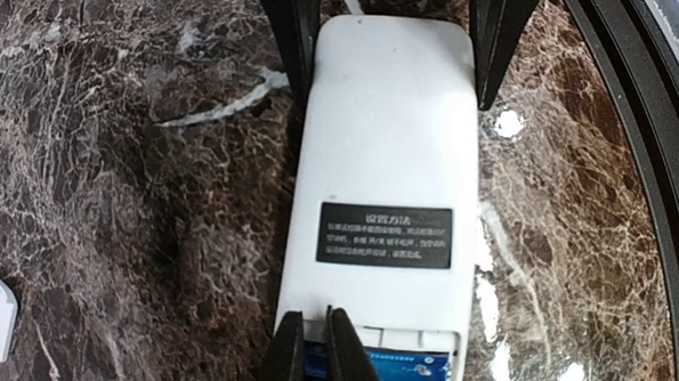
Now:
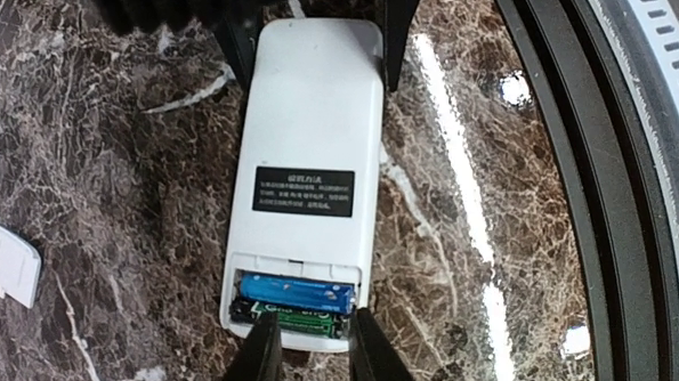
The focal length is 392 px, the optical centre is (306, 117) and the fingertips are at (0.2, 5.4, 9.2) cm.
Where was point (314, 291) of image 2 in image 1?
[399, 365]
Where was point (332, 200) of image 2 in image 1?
[425, 247]
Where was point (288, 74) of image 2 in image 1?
[360, 82]
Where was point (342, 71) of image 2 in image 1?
[430, 81]
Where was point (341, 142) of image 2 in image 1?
[434, 171]
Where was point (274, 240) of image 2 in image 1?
[345, 300]
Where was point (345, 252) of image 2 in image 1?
[440, 314]
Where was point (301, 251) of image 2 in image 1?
[383, 315]
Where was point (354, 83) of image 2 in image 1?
[445, 97]
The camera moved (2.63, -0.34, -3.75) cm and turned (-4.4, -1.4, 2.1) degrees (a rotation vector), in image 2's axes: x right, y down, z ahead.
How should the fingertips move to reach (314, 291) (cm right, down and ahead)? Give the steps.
Match in image 1: (399, 365)
Lens distortion: too large to triangulate
Depth by eye ≈ 12.9 cm
Right of the camera ≈ 0.3 cm
Down from the camera ≈ 6.1 cm
Offset = (right, down, depth) - fingertips = (0.3, 6.1, 12.9) - (0.2, 5.4, 9.2) = (0.1, 0.7, 3.7) cm
Would the fingertips close on that exact spot? no
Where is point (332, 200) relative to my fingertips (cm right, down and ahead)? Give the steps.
Match in image 1: (425, 247)
Lens distortion: small
With the camera's turn undone = (425, 247) rotated by (4.4, 1.4, -2.1) degrees = (437, 211)
Shift in x = 437 - 332 = 105 px
Pixels from centre = 437 - 306 = 131 px
Depth = (focal length * move right - pixels from centre * move ahead) / shift = (392 * 2.63 - 131 * (-3.75)) / 105 = (1030.96 - (-491.25)) / 105 = 1522.21 / 105 = 14.5 cm
Right of the camera = (x - centre x) * depth / focal length = (332 - 306) * 14.5 / 392 = 1.0 cm
Down from the camera = (y - centre y) * depth / focal length = (200 - 117) * 14.5 / 392 = 3.1 cm
Offset = (right, down, depth) - fingertips = (1.0, 3.1, 14.5) - (0.2, 5.4, 9.2) = (0.8, -2.3, 5.3) cm
Would the fingertips close on that exact spot? no
